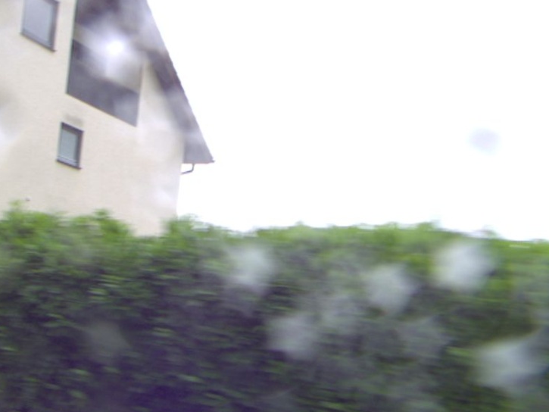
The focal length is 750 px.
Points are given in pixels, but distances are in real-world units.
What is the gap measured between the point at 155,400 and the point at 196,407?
0.36 m

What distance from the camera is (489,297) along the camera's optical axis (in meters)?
4.66

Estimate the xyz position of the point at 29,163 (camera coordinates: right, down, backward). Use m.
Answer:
(-6.19, -1.06, -18.66)

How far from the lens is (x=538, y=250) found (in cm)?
481

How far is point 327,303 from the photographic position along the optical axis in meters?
5.05

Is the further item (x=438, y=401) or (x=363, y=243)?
(x=363, y=243)

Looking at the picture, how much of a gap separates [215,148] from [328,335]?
59.7 inches

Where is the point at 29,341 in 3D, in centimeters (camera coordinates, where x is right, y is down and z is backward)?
(-202, 105, -590)

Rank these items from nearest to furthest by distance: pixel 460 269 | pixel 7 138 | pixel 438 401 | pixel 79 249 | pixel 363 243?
pixel 438 401 → pixel 460 269 → pixel 363 243 → pixel 79 249 → pixel 7 138

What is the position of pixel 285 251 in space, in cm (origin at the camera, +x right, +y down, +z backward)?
(7, 31, -532)

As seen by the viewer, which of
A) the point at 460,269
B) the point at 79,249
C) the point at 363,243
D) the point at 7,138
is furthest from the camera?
the point at 7,138

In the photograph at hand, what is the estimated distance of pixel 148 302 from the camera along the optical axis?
17.8 feet

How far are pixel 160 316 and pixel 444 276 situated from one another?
203cm

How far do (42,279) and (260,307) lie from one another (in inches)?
78.5

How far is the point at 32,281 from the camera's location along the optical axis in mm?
6033

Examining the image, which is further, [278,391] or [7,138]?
[7,138]

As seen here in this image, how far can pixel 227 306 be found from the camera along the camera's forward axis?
17.0 feet

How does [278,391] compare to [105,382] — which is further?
[105,382]

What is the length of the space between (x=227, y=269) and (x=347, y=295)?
2.85 feet

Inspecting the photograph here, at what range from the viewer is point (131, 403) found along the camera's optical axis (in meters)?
5.49

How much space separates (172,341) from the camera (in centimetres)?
528

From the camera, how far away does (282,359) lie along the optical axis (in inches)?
197

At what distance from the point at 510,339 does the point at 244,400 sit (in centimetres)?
174
